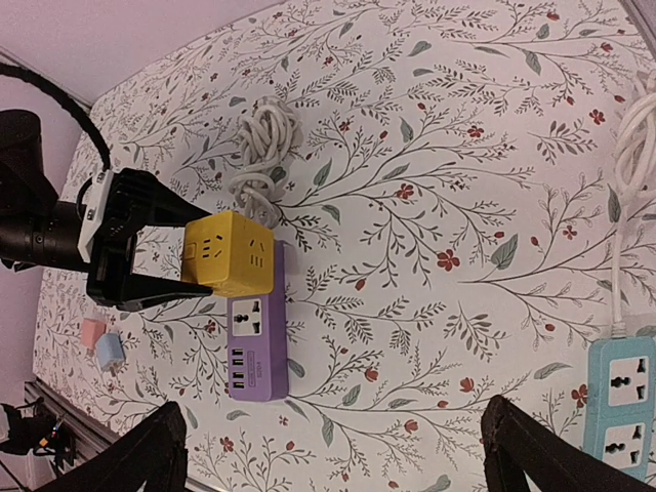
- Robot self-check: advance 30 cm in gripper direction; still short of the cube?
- nope
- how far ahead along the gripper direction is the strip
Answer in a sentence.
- Along where the gripper points, the separation between its tips and the strip is 17.9 cm.
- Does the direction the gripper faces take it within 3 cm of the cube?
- nope
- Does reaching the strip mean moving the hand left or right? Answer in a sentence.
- In the photo, the strip is found to the left of the gripper.
